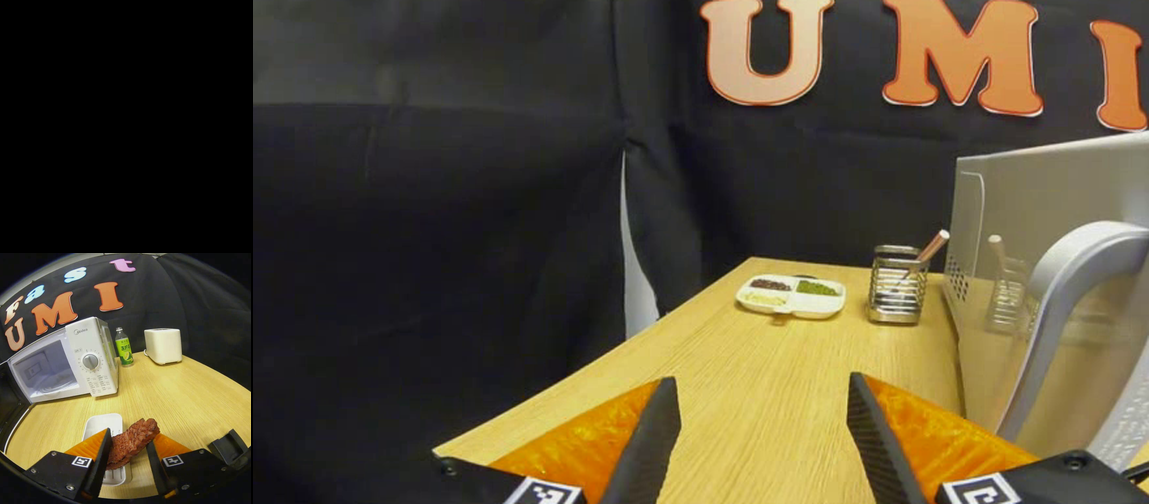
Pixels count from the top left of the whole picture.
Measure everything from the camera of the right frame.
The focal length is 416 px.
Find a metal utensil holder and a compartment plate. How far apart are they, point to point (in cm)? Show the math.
Metal utensil holder: pixel (898, 285), depth ~ 57.3 cm
Compartment plate: pixel (791, 295), depth ~ 64.9 cm
Gap in the image plane ~ 15.5 cm
Depth gap = 64.9 - 57.3 = 7.6 cm
Straight-line distance = sqrt(gap in the image plane**2 + depth gap**2) = sqrt(15.5**2 + 7.6**2) = 17.3 cm
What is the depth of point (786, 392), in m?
0.371
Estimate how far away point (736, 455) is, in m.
0.265
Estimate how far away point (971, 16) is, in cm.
74.0
